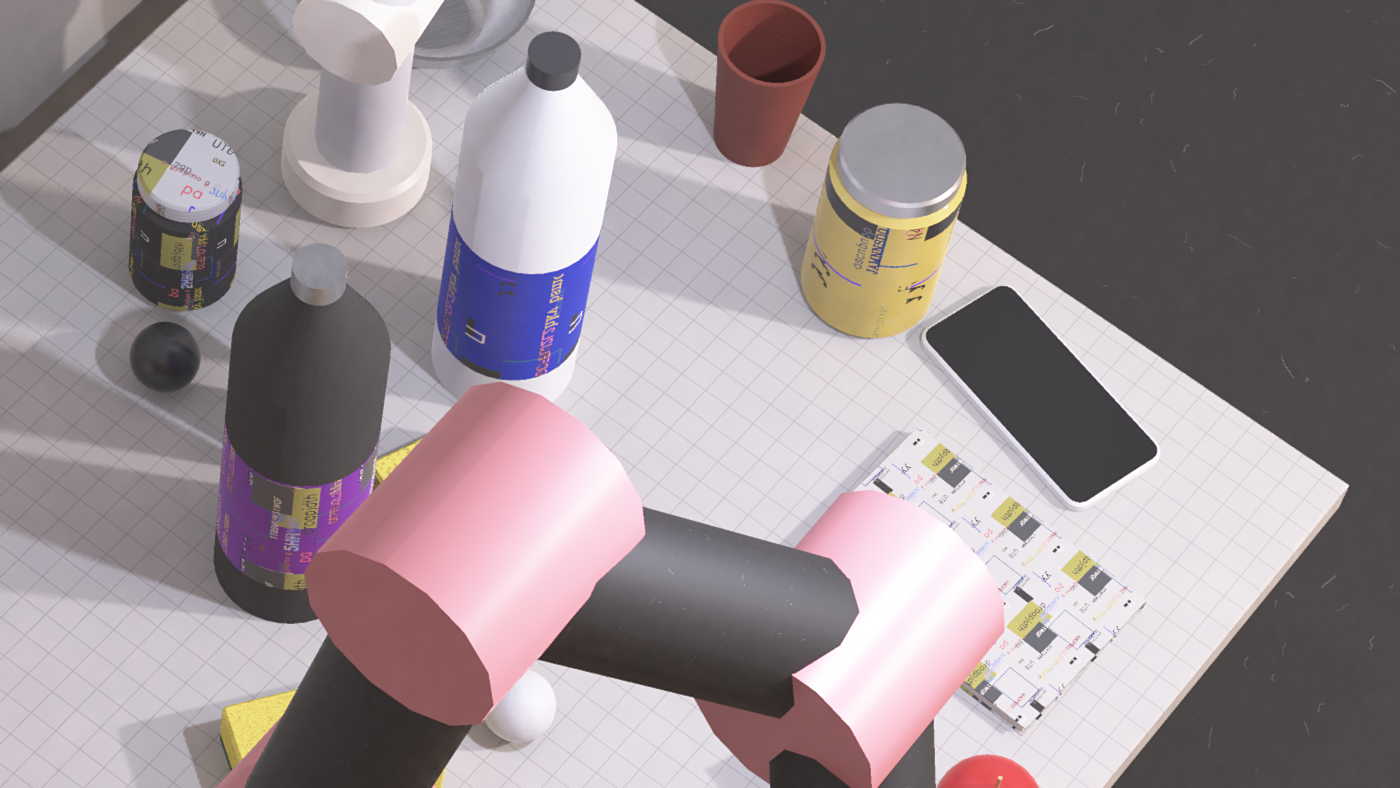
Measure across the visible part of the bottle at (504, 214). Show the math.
True span ≈ 8.6 cm
Endpoints: (452, 207), (600, 229)
Span in the image = √((600 - 452)² + (229 - 207)²) = 150 px
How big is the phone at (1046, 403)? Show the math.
True span ≈ 15.5 cm
Endpoints: (959, 307), (1121, 486)
Span in the image = √((1121 - 959)² + (486 - 307)²) = 241 px
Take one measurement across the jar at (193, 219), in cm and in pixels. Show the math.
True span ≈ 6.4 cm
Endpoints: (131, 217), (239, 222)
Span in the image = √((239 - 131)² + (222 - 217)²) = 108 px
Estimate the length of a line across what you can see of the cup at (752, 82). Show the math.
True span ≈ 6.0 cm
Endpoints: (716, 81), (812, 85)
Span in the image = √((812 - 716)² + (85 - 81)²) = 96 px
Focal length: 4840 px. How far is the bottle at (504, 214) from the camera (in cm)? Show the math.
Depth = focal length × true span / span in the image = 4840 × 8.6 / 150 = 277.5 cm
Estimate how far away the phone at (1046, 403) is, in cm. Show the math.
Depth = focal length × true span / span in the image = 4840 × 15.5 / 241 = 311.3 cm
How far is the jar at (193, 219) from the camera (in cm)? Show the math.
Depth = focal length × true span / span in the image = 4840 × 6.4 / 108 = 286.8 cm
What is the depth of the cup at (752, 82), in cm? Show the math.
Depth = focal length × true span / span in the image = 4840 × 6.0 / 96 = 302.5 cm
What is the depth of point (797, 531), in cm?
291.6
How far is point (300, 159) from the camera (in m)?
2.97
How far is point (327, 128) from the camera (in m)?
2.95
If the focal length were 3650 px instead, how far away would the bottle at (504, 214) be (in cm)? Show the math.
Depth = focal length × true span / span in the image = 3650 × 8.6 / 150 = 209.3 cm
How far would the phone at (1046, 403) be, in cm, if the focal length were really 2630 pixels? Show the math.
Depth = focal length × true span / span in the image = 2630 × 15.5 / 241 = 169.1 cm
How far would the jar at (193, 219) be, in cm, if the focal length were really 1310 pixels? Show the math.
Depth = focal length × true span / span in the image = 1310 × 6.4 / 108 = 77.6 cm
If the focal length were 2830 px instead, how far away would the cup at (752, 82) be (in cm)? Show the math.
Depth = focal length × true span / span in the image = 2830 × 6.0 / 96 = 176.9 cm
